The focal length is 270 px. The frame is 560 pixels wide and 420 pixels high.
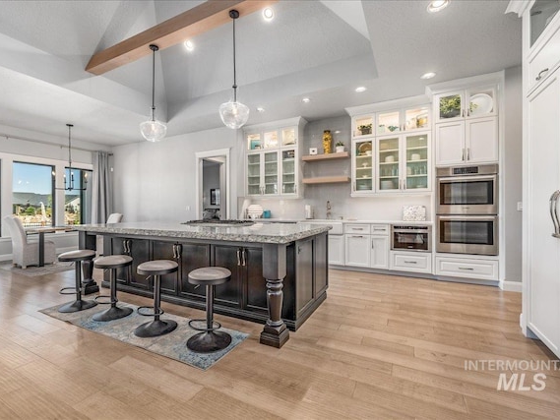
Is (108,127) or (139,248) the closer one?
(139,248)

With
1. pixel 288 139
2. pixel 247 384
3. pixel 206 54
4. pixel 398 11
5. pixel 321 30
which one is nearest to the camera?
pixel 247 384

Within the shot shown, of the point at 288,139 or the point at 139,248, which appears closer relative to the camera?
the point at 139,248

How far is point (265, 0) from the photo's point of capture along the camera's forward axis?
2.81m

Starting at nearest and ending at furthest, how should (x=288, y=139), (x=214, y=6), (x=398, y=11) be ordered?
1. (x=398, y=11)
2. (x=214, y=6)
3. (x=288, y=139)

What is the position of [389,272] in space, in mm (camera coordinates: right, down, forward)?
(1788, 1037, 4566)

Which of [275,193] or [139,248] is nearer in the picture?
[139,248]

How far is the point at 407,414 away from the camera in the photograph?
4.91 ft

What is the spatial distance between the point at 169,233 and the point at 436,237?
3.76m

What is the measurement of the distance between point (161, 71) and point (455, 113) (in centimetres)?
504

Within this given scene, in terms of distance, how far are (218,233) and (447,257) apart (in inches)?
138

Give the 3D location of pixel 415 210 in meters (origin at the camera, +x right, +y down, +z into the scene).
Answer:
(2.32, 0.02, 4.77)

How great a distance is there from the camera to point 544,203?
210cm

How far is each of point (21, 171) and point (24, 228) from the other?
79.4 inches

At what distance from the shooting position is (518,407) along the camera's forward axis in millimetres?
1569

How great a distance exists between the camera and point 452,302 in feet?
10.7

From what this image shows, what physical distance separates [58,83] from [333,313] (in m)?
4.85

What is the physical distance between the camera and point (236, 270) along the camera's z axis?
2716mm

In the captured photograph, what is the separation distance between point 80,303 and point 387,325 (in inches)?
127

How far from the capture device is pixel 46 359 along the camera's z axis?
1954 millimetres

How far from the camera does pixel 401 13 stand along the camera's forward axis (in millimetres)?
2595

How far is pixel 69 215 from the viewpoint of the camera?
23.2ft

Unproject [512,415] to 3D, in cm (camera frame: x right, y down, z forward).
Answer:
(124, 110, 151)
